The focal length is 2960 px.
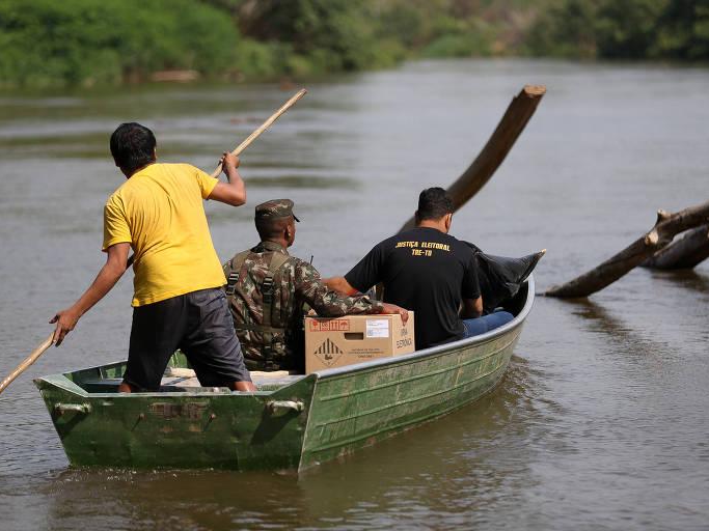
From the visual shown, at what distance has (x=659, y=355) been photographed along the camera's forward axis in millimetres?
21037

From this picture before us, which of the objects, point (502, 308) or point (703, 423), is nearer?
point (703, 423)

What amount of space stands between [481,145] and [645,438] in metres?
40.2

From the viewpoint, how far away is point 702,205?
2416cm

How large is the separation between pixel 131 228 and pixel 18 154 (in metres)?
40.1

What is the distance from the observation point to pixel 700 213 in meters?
24.1

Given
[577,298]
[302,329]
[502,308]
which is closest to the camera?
[302,329]

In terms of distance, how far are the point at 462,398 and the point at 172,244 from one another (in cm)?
373

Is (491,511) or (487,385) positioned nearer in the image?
(491,511)

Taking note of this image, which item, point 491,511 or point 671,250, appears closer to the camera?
point 491,511

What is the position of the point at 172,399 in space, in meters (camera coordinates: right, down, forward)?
(-0.87, 0.64, 14.16)

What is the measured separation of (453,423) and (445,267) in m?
1.17

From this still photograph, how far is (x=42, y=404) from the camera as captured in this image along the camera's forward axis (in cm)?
1837

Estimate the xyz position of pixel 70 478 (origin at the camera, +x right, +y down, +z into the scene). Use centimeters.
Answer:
(-143, 107, 1489)

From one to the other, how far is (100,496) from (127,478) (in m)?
0.34

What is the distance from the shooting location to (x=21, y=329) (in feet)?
76.2

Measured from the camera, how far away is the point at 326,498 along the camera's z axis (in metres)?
14.3

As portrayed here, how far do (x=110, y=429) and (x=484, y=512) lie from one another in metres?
1.95

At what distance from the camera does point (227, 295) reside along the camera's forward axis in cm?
1575

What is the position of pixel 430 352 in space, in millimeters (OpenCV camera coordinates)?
(396, 452, 15462)

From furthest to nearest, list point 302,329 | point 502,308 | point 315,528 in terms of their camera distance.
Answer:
point 502,308, point 302,329, point 315,528

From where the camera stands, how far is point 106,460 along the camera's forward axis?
1475cm

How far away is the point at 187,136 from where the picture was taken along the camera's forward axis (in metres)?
59.9
